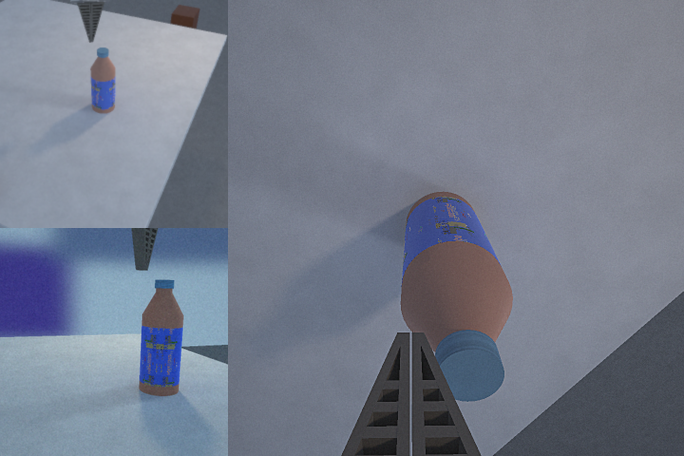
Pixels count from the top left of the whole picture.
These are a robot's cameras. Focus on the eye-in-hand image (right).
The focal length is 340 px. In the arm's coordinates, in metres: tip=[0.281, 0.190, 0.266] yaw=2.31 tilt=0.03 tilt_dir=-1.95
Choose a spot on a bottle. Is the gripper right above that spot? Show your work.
Bottle: at (455, 293)
Spot straight below the gripper: (412, 197)
Error right in the picture: about 0.022 m
Error up in the picture: about -0.006 m
Picture right, in the arm's axes = (cos(yaw), sin(yaw)) = (cos(2.31), sin(2.31)) = (-0.674, 0.739)
Picture up, in the arm's axes = (-sin(yaw), cos(yaw)) = (-0.739, -0.674)
Move = error right * picture right + error up * picture up = 0.022 * (-0.674, 0.739) + (-0.006) * (-0.739, -0.674) = (-0.010, 0.020) m
Goal = tip + move = (0.281, 0.190) + (-0.010, 0.020) = (0.271, 0.210) m
Distance to move = sqrt((-0.010)^2 + 0.020^2) = 0.022 m
Lined up (within 0.02 m)? 0.022 >= 0.02, so no
